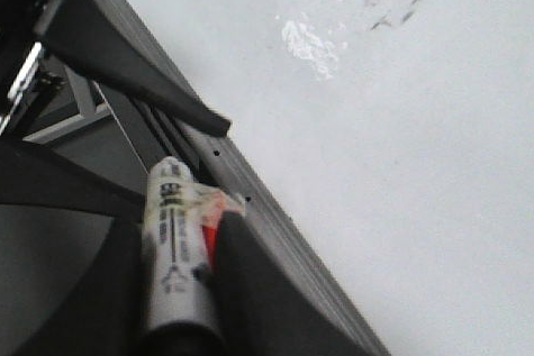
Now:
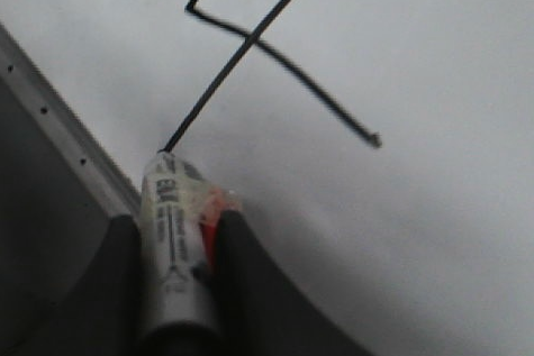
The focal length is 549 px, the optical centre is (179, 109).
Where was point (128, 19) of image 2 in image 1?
[315, 81]
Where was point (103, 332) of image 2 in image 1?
on the gripper
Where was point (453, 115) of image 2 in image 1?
out of view
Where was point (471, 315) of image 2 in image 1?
out of view
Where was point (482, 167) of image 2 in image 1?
out of view
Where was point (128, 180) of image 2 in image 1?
[294, 215]
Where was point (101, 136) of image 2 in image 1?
[272, 176]
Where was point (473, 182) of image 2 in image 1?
out of view
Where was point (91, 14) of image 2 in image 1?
[279, 75]
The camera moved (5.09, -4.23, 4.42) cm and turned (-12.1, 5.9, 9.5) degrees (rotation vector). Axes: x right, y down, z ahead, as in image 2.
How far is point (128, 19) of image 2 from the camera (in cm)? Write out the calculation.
Same point in image 1: (315, 81)
Lens distortion: small
Without the rotation = (315, 81) rotated by (12.1, -5.9, -9.5) degrees = (244, -54)
Shift in x = 244 - 128 = 116 px
Pixels from centre = 244 - 179 = 65 px
Depth = (focal length * move right - pixels from centre * move ahead) / shift = (549 * 5.09 - 65 * 4.42) / 116 = (2794.41 - 287.3) / 116 = 2507.11 / 116 = 21.6 cm
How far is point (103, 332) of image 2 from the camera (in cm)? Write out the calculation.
Same point in image 1: it moves with the camera, so can't triangulate
Depth by eye: about 7.3 cm
